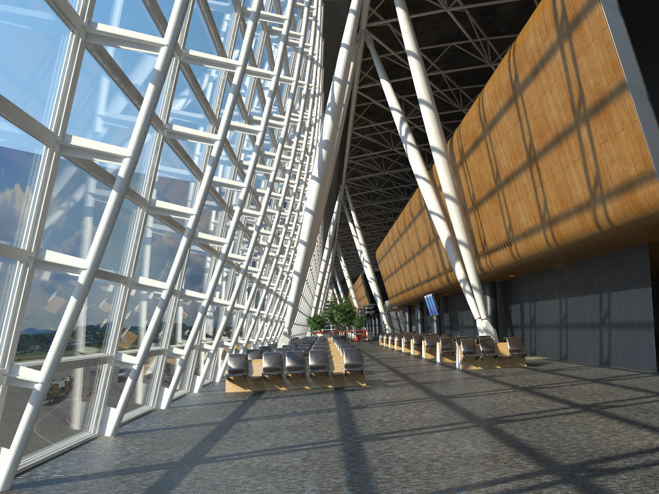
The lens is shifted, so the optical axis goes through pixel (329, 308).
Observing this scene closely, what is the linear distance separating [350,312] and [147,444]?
152 ft

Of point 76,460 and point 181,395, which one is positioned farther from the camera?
point 181,395

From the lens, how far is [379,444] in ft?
21.4

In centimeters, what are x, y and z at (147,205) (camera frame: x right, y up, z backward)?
(-258, 147, -806)

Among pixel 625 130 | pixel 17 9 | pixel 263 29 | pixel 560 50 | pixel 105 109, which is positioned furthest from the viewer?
pixel 263 29

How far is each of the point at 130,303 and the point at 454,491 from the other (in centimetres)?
572

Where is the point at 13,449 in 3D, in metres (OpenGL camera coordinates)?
(-2.92, -1.30, -5.23)

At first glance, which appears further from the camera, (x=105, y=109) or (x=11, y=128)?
(x=105, y=109)

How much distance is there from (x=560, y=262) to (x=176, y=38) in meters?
14.4

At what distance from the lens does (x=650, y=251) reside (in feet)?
49.7

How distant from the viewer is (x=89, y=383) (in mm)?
7509

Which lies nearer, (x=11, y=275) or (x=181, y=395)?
(x=11, y=275)

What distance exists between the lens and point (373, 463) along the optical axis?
5648mm

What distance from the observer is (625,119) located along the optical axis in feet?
32.9

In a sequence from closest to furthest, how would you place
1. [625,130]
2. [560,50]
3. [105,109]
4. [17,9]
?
1. [17,9]
2. [105,109]
3. [625,130]
4. [560,50]

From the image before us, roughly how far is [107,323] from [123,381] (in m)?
1.46

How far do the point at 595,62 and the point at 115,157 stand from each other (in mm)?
9055

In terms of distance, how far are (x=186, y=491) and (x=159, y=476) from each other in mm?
725

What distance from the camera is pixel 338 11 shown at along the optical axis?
74.6 feet

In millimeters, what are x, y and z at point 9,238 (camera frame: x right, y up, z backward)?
(-2835, 624, -5035)

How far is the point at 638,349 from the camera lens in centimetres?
1391

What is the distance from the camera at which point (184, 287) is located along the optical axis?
1126 cm

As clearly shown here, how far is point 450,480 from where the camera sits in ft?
16.1
